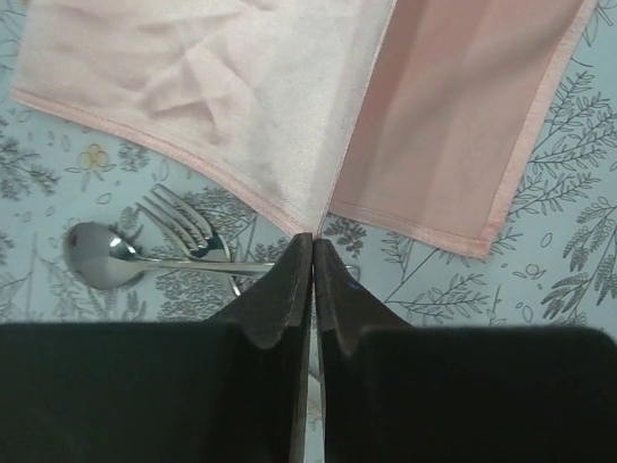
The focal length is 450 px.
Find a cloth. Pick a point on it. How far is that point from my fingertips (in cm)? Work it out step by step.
Where the fingertips would meet: pixel (313, 248), depth ≈ 14.9 cm
Cloth: pixel (216, 42), depth ≈ 22.3 cm
Forward = object depth − fingertip depth = 22.3 − 14.9 = 7.4 cm
Right of the fingertips ≈ -4.9 cm
Down from the fingertips ≈ -9.4 cm
Distance = √(forward² + right² + down²) = √(7.4² + (-4.9)² + (-9.4)²) = 12.9 cm
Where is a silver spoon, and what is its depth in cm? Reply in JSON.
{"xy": [102, 261], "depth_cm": 24.6}
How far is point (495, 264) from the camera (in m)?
0.226
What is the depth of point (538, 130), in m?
0.214
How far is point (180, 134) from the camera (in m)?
0.232
